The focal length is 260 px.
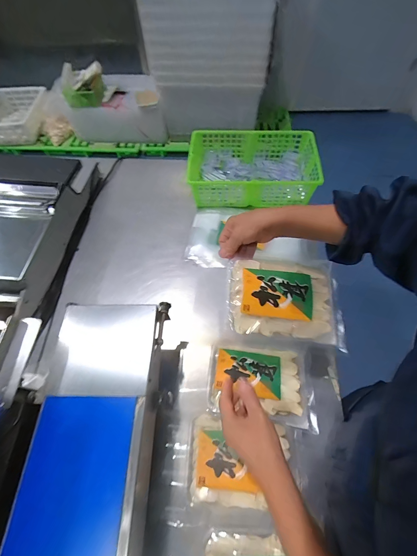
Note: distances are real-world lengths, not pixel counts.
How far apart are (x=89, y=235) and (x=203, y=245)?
31.2cm

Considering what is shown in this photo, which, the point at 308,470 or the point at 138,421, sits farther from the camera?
the point at 308,470

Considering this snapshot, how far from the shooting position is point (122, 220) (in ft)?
2.447

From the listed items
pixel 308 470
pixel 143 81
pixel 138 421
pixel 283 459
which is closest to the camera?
pixel 283 459

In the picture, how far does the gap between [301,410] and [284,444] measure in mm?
63

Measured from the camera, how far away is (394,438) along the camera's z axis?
0.252m

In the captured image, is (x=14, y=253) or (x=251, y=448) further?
(x=14, y=253)

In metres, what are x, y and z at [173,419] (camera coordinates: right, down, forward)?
(-0.064, 0.258, 0.479)

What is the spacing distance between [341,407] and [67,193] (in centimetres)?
78.4

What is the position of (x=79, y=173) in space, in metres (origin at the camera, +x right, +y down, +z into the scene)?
(-0.367, -0.296, 0.744)

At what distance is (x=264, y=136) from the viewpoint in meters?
0.750

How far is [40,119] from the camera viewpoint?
1818mm

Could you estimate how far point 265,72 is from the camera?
1.556 m

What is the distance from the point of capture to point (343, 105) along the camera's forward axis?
205.8 centimetres

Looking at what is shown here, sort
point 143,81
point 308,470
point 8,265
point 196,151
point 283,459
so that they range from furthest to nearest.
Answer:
point 143,81 > point 196,151 > point 8,265 > point 308,470 > point 283,459

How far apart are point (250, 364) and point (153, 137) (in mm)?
1842

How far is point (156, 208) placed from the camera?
775 mm

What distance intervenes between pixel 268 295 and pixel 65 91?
75.62 inches

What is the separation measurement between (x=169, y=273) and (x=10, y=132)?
190.4 centimetres

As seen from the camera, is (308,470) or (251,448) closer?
(251,448)

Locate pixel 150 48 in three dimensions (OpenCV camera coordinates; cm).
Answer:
(-38.5, -152.2, 174.1)

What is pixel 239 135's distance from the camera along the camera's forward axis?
75.2 centimetres

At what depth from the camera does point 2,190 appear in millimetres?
641
